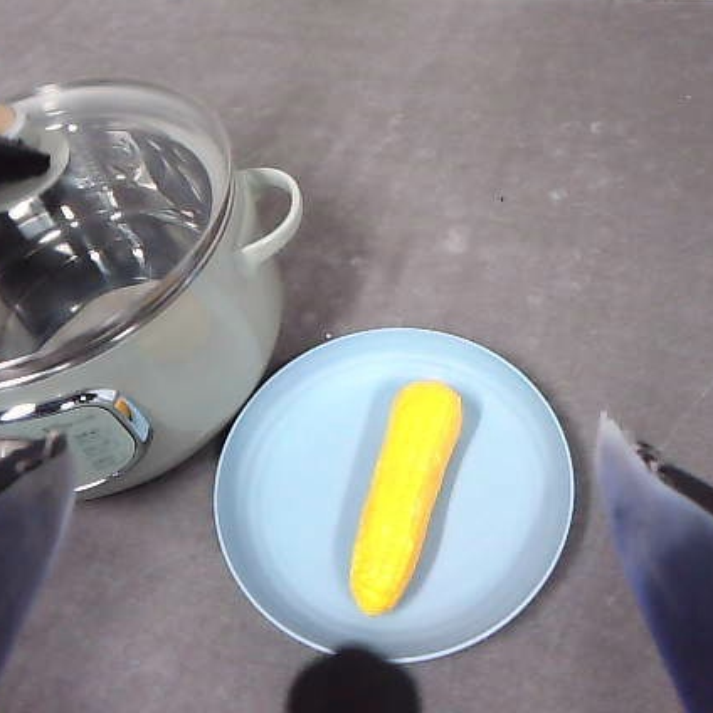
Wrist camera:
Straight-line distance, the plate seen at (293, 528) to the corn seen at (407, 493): 7.6 centimetres.
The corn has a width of 3.7 centimetres.
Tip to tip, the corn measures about 13.1 centimetres.
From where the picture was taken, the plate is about 43.1 centimetres away.
